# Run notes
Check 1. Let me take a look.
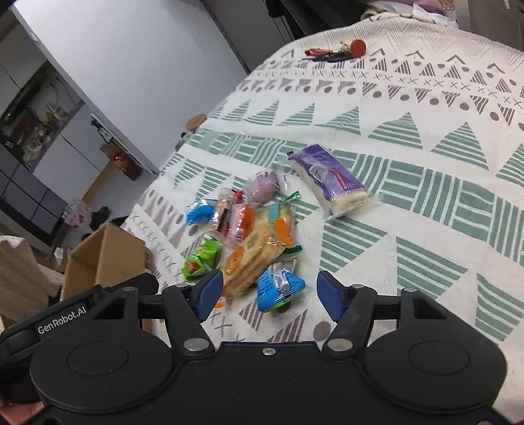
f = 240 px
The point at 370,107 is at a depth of 30.2 centimetres.
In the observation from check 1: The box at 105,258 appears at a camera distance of 26.3 centimetres.
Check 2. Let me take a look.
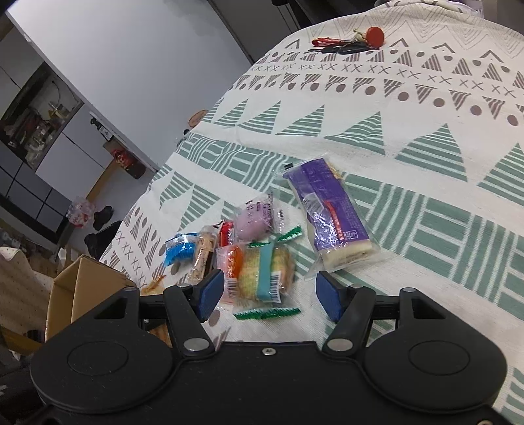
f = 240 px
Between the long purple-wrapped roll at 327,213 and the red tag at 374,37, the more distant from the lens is the red tag.
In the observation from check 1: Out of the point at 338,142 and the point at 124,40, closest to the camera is the point at 338,142.
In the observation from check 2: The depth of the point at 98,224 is 150.4 centimetres.
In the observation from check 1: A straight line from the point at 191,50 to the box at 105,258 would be 142.7 centimetres long.
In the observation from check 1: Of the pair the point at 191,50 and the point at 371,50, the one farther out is the point at 191,50.
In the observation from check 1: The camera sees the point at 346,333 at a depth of 6.1 centimetres.
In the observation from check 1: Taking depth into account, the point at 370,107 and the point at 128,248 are 39.9 centimetres apart.
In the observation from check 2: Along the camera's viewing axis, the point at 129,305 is 7.1 centimetres out.
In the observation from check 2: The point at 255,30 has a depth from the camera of 111.9 centimetres.
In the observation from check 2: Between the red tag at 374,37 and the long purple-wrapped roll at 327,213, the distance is 35.5 centimetres.
